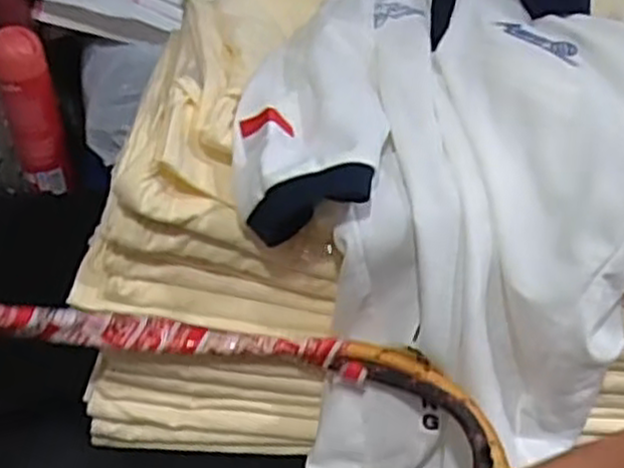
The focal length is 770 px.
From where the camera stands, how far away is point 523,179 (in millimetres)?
551

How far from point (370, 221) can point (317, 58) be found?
0.439ft

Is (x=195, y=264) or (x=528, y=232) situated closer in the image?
(x=528, y=232)

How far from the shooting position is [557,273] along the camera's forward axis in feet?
1.766

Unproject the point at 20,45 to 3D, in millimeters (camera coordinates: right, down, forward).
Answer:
(-334, -216, 895)

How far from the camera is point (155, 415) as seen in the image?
70.7cm

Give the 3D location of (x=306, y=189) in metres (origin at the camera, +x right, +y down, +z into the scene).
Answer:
(-0.003, -0.032, 0.549)

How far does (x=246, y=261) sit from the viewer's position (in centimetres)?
62.0

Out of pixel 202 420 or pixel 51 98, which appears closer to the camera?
pixel 202 420

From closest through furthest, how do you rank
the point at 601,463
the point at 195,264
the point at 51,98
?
the point at 601,463 < the point at 195,264 < the point at 51,98

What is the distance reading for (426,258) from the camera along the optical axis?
1.879 feet

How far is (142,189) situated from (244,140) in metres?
0.083

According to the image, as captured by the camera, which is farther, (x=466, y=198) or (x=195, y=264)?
(x=195, y=264)

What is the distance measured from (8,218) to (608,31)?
0.755 metres

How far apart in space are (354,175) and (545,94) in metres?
0.166

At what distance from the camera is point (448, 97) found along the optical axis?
585 millimetres

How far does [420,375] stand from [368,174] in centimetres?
17.0

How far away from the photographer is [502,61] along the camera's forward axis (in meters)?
0.603

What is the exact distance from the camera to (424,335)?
59.2cm

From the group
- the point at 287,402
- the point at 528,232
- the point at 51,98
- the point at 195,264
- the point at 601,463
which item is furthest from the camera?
the point at 51,98

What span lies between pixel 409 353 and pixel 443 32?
0.864ft

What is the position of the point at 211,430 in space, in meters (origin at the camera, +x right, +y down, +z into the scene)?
(-0.092, 0.180, 0.713)

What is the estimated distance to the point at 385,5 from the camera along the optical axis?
67.3 cm
